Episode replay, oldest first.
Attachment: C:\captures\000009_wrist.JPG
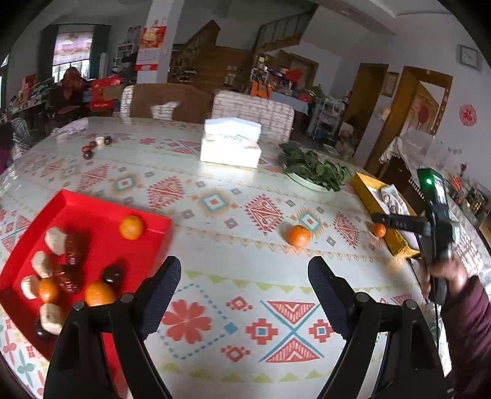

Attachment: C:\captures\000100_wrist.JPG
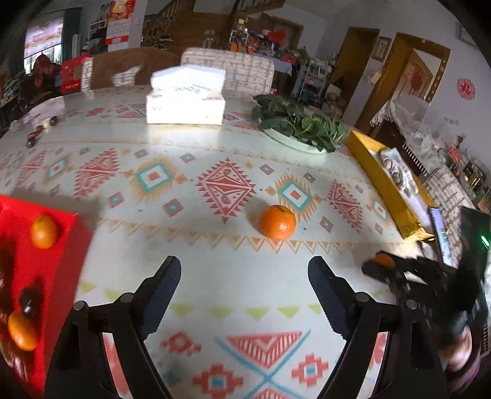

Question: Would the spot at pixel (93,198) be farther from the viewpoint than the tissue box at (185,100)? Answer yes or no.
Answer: No

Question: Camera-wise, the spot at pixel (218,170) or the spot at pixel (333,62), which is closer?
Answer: The spot at pixel (218,170)

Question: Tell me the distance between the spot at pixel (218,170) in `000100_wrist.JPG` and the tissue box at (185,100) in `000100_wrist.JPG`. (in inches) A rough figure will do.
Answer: 6 inches

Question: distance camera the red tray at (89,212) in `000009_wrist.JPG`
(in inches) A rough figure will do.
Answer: 9 inches

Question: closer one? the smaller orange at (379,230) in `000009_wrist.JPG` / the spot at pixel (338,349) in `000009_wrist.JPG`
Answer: The spot at pixel (338,349) in `000009_wrist.JPG`

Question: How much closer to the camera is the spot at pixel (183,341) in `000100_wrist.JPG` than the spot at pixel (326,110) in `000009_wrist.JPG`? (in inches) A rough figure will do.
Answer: 124 inches

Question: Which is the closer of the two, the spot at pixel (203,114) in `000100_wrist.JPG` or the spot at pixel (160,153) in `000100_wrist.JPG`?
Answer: The spot at pixel (160,153) in `000100_wrist.JPG`

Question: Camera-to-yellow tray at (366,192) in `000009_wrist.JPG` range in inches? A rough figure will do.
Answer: 18 inches

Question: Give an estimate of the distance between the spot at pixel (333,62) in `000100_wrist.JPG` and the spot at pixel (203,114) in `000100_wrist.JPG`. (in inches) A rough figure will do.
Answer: 153 inches

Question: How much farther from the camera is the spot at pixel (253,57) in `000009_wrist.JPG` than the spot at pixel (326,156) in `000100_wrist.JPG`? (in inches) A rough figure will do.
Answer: 78 inches

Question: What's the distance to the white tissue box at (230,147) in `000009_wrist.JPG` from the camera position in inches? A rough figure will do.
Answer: 16 inches

